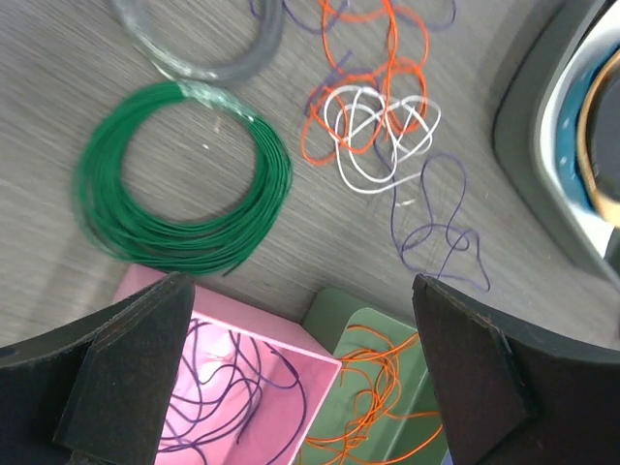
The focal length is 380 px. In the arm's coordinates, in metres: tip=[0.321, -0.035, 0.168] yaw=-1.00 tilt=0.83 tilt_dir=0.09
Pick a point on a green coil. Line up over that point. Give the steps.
Green coil: pixel (128, 232)
Going straight down, the gripper lands at: (213, 231)
Offset right in the image ≈ -0.057 m
Offset up in the image ≈ 0.003 m
Image right, in the arm's axes = (cos(yaw), sin(yaw)) = (cos(-1.00), sin(-1.00)) = (0.540, -0.841)
Image up, in the arm's axes = (-sin(yaw), cos(yaw)) = (0.841, 0.540)
Move = offset right × image right + offset up × image up = -0.057 × (0.540, -0.841) + 0.003 × (0.841, 0.540) = (-0.028, 0.050) m
New position = tip + move = (0.321, -0.035) + (-0.028, 0.050) = (0.293, 0.015) m
Length of the move = √((-0.028)² + 0.050²) = 0.057 m
Lined up before moving (within 0.02 m)? 0.057 ≥ 0.02, so no
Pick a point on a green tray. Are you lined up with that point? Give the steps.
Green tray: pixel (334, 310)
Going straight down, the gripper lands at: (213, 231)
Offset right in the image ≈ 0.085 m
Offset up in the image ≈ -0.065 m
Image right, in the arm's axes = (cos(yaw), sin(yaw)) = (cos(-1.00), sin(-1.00)) = (0.540, -0.841)
Image up, in the arm's axes = (-sin(yaw), cos(yaw)) = (0.841, 0.540)
Move = offset right × image right + offset up × image up = 0.085 × (0.540, -0.841) + (-0.065) × (0.841, 0.540) = (-0.009, -0.107) m
New position = tip + move = (0.321, -0.035) + (-0.009, -0.107) = (0.312, -0.142) m
Length of the move = √((-0.009)² + (-0.107)²) = 0.107 m
Lined up (within 0.02 m)? 0.107 ≥ 0.02, so no
